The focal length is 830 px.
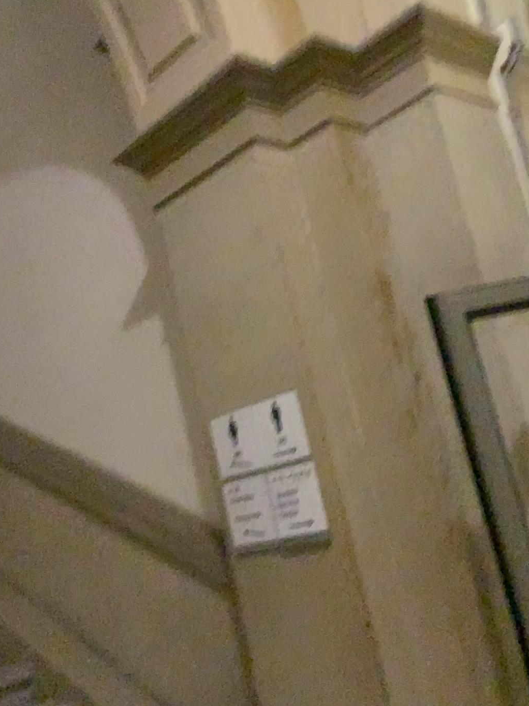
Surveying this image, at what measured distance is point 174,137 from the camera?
2.80 metres

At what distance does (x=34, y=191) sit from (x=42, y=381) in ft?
3.20

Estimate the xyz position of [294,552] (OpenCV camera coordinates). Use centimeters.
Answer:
(9, 61, 253)

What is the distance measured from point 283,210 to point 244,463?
81 cm

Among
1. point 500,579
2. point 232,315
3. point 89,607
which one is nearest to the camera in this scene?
point 500,579

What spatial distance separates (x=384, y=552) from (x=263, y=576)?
1.48ft

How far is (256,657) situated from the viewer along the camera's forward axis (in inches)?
108

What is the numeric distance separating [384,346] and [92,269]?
1854 mm

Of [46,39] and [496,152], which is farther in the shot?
[46,39]

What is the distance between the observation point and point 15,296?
443cm

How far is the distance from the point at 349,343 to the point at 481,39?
106 cm

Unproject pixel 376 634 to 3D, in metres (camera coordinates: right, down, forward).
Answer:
(0.32, 0.80, 2.37)

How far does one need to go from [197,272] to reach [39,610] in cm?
206

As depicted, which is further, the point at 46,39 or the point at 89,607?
the point at 46,39

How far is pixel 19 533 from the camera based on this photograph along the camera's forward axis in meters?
4.20

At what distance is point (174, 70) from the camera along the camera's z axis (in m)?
2.87

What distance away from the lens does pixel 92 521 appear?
12.2 ft

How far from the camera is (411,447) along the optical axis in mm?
2408

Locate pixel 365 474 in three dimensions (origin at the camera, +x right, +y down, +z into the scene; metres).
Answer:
(0.29, 0.36, 2.43)

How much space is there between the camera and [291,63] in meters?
2.57

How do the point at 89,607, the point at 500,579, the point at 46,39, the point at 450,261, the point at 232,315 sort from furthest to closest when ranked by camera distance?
the point at 46,39 > the point at 89,607 > the point at 232,315 > the point at 450,261 > the point at 500,579

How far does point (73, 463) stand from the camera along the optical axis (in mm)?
3784

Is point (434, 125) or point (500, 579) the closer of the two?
point (500, 579)
